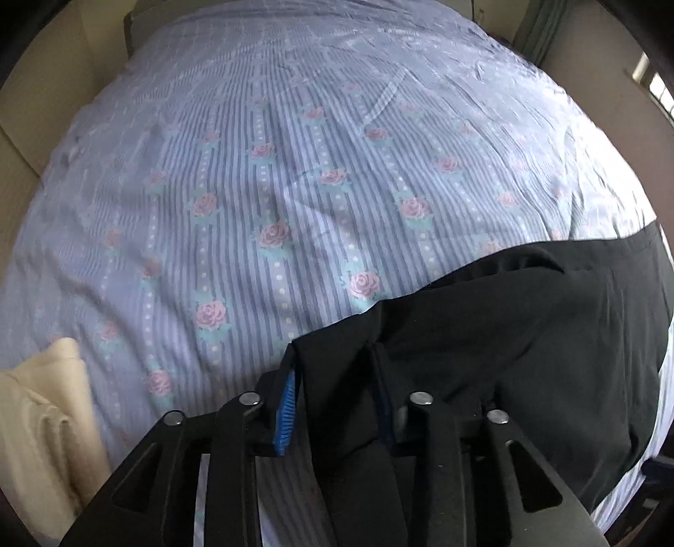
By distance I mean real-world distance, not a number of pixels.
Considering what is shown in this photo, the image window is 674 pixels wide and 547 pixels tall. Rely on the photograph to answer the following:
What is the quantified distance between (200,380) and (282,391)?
0.10 metres

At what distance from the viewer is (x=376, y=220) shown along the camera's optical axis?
0.17m

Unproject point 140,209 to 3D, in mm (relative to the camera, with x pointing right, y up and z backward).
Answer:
(-180, 70, -183)

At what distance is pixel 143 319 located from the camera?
152 mm

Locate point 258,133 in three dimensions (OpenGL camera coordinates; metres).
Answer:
(-0.072, 0.144, -0.207)

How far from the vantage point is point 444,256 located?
0.549 feet

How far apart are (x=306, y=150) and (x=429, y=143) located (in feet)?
0.37

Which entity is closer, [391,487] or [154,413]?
[391,487]

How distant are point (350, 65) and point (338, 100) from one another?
0.12 meters

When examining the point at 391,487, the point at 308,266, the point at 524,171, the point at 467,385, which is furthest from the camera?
the point at 524,171

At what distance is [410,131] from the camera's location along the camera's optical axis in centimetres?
21.0

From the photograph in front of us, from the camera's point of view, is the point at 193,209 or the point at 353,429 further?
the point at 193,209

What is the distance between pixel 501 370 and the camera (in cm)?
12.0

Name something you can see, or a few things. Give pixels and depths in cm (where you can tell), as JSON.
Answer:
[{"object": "window", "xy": [653, 83]}, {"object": "cream cloth", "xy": [38, 429]}, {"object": "pants", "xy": [526, 337], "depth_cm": 12.2}, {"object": "bed", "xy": [295, 189], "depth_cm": 18.4}]

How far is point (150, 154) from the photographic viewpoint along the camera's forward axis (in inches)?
8.26

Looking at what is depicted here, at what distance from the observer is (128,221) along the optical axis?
18.0cm

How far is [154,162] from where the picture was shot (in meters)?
0.20

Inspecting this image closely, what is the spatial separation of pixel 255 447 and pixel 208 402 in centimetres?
9.8
